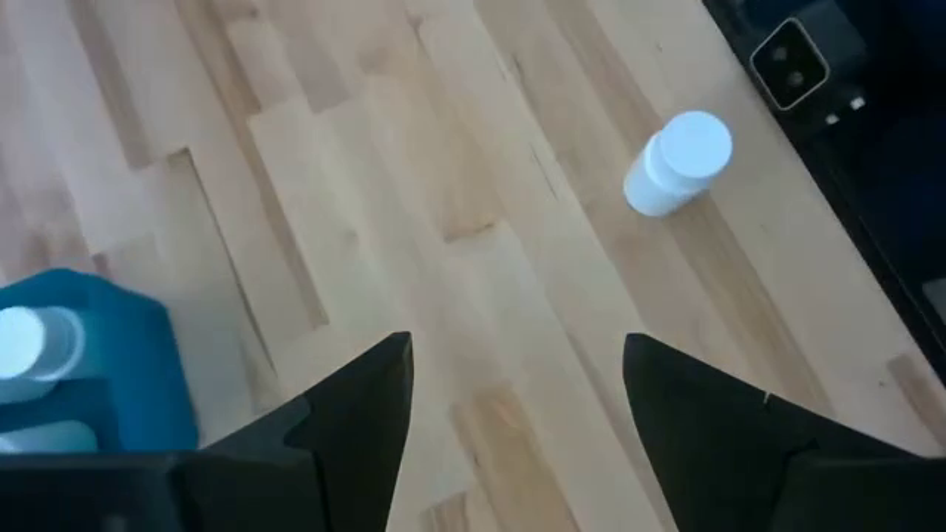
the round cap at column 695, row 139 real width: 3.7 centimeters
